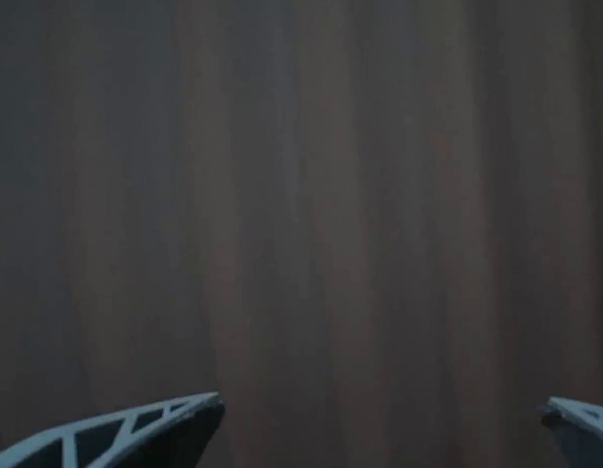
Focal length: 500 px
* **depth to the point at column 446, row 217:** 0.89 meters.
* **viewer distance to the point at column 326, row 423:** 0.93 meters.
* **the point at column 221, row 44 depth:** 0.92 meters.
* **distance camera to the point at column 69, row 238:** 0.96 meters.
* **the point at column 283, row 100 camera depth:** 0.91 meters.
